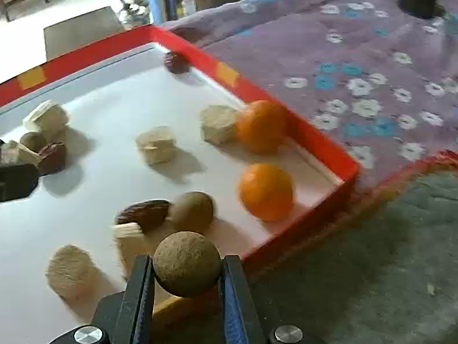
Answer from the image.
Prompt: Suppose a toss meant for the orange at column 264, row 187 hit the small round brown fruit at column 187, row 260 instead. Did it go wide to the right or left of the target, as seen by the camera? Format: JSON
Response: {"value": "left"}

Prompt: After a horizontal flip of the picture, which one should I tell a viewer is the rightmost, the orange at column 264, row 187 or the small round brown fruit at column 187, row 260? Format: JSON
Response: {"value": "the small round brown fruit"}

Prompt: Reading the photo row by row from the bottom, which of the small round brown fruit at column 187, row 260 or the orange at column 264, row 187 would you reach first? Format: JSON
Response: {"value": "the small round brown fruit"}

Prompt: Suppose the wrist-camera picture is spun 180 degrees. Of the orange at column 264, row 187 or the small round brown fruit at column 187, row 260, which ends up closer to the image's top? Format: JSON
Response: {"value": "the small round brown fruit"}

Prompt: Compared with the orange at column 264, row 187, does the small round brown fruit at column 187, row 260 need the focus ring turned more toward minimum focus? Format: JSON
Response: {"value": "yes"}

